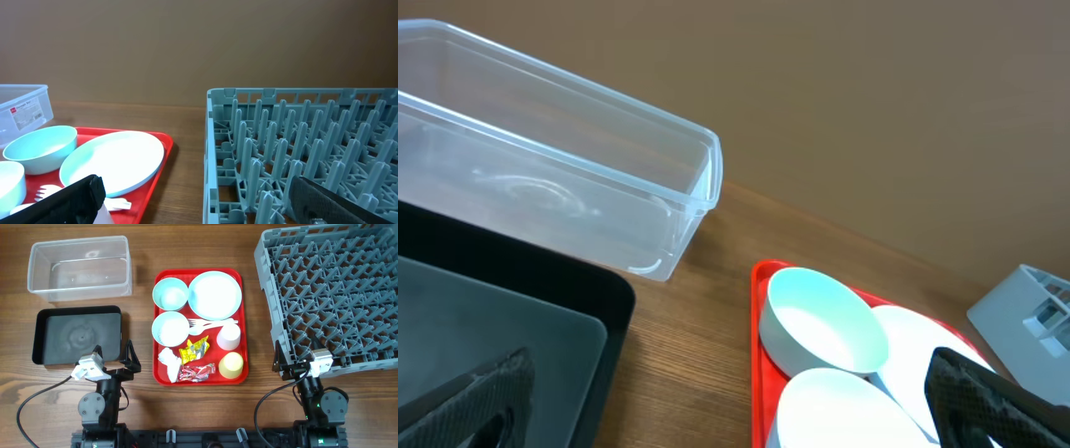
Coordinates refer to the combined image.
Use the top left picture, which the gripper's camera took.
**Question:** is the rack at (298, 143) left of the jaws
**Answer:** No.

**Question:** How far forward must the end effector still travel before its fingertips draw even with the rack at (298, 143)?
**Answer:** Roughly 23.4 cm.

